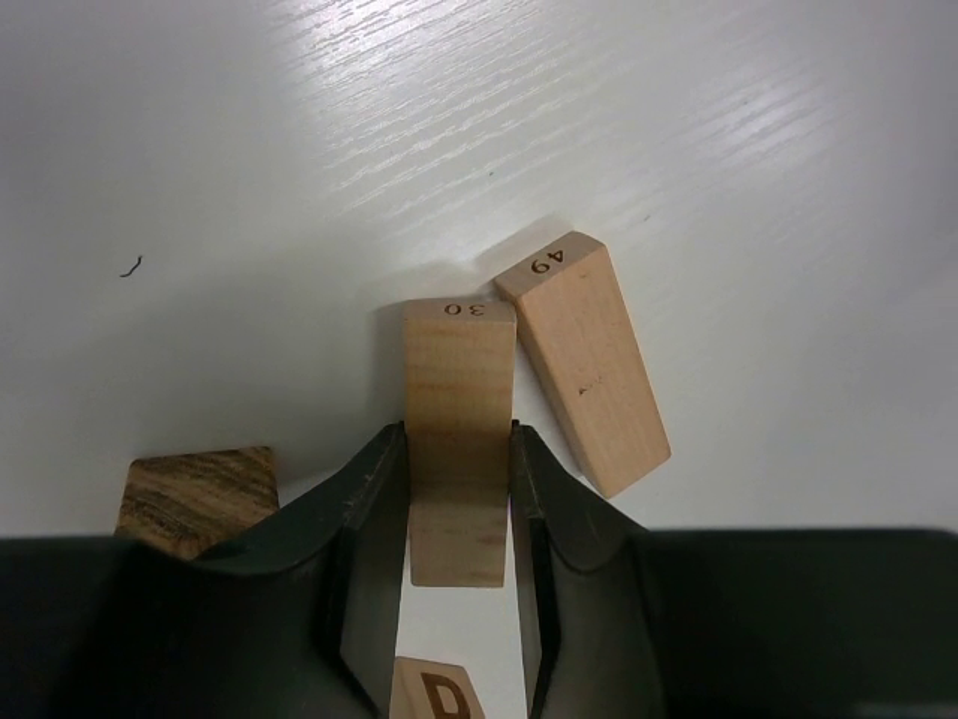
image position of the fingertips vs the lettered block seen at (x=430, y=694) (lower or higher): higher
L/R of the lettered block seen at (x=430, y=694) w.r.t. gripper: left
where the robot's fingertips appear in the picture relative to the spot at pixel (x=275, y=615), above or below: above
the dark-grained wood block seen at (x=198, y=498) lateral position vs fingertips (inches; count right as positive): -2
